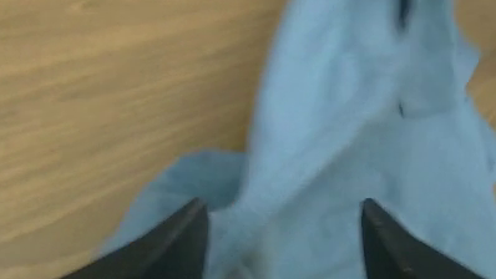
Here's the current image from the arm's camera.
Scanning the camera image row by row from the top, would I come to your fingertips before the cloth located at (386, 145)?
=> no
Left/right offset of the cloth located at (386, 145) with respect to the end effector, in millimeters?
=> 79 to the right
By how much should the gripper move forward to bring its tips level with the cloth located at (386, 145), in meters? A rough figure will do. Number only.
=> 0.19
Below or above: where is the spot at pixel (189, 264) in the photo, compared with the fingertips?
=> below
